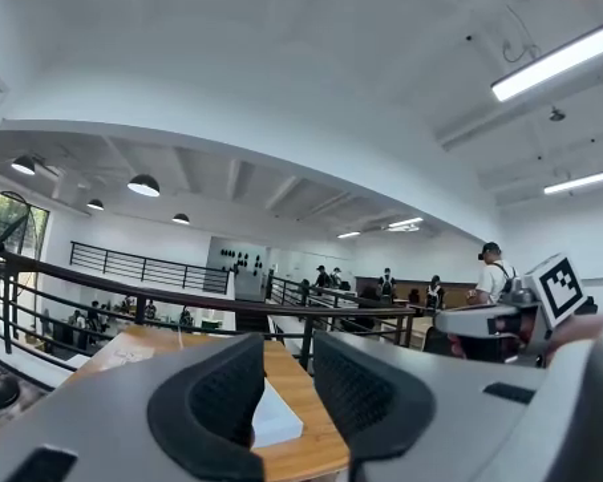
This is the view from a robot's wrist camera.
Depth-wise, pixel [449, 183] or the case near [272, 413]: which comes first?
case near [272, 413]
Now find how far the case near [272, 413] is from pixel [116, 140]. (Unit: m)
5.45
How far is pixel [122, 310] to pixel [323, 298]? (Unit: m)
6.67
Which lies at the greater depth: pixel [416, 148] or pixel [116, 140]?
pixel [116, 140]
